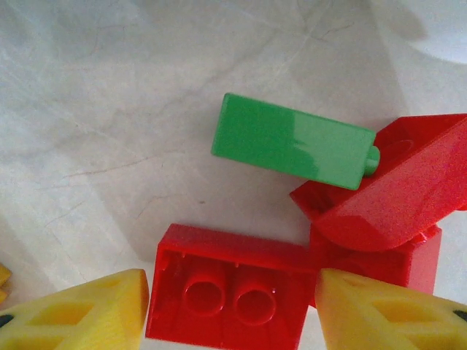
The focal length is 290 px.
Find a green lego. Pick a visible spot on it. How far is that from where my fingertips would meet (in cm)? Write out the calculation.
Where the fingertips would meet: pixel (231, 284), depth ≈ 9.3 cm
Green lego: pixel (291, 149), depth ≈ 6.9 cm
Forward = object depth - fingertip depth = 6.9 - 9.3 = -2.4 cm
Right of the fingertips ≈ 1.4 cm
Down from the fingertips ≈ -4.2 cm
Total distance = √(forward² + right² + down²) = √((-2.4)² + 1.4² + (-4.2)²) = 5.0 cm
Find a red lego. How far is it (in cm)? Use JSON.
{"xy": [230, 288], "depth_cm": 9.0}
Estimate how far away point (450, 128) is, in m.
0.069
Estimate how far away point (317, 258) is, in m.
0.095
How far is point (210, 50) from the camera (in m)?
0.096
